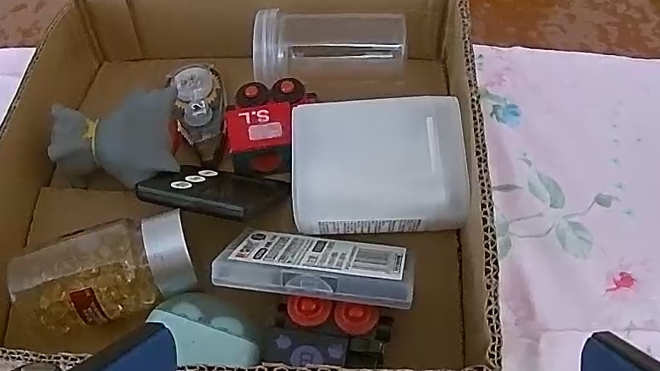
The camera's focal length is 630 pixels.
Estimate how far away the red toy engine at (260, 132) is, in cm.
35.7
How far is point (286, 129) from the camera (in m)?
0.333
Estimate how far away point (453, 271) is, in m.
0.310
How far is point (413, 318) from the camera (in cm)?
29.7
